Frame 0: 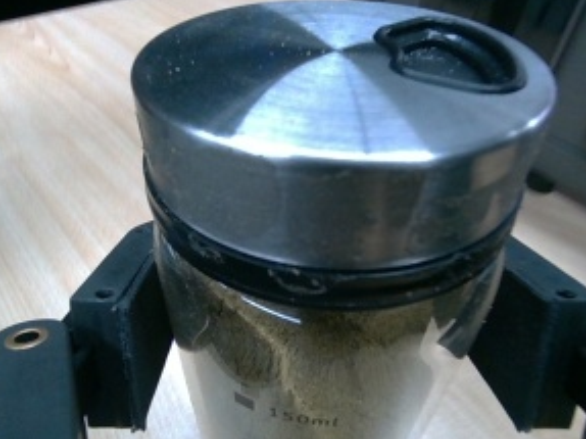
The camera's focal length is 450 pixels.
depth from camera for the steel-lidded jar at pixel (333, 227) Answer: 49 millimeters
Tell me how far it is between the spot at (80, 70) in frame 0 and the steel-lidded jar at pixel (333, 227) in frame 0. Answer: 449 millimeters
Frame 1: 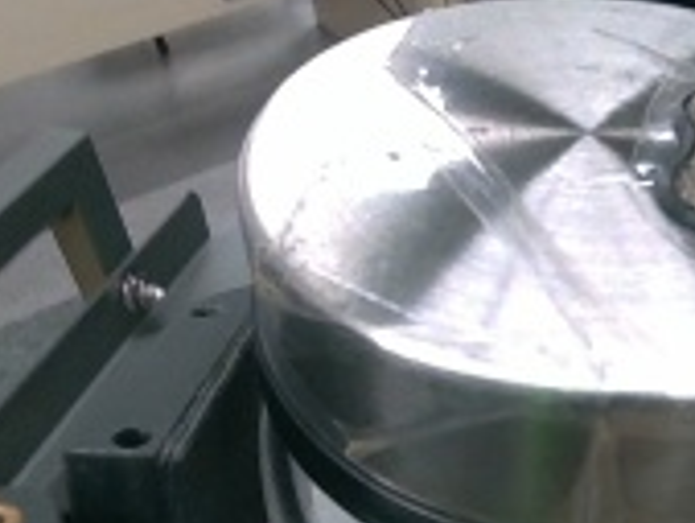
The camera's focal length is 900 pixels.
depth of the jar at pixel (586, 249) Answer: 62 millimeters
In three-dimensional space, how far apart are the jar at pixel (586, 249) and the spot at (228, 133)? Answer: 1803 millimeters
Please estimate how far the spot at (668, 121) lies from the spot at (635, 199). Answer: 11 millimeters
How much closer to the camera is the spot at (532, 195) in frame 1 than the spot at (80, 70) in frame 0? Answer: 352 millimeters
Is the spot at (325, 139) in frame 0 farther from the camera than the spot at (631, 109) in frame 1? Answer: No
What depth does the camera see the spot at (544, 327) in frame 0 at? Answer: 72 millimeters
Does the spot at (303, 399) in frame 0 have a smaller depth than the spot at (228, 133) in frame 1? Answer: Yes
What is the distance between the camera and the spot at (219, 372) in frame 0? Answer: 72 millimeters
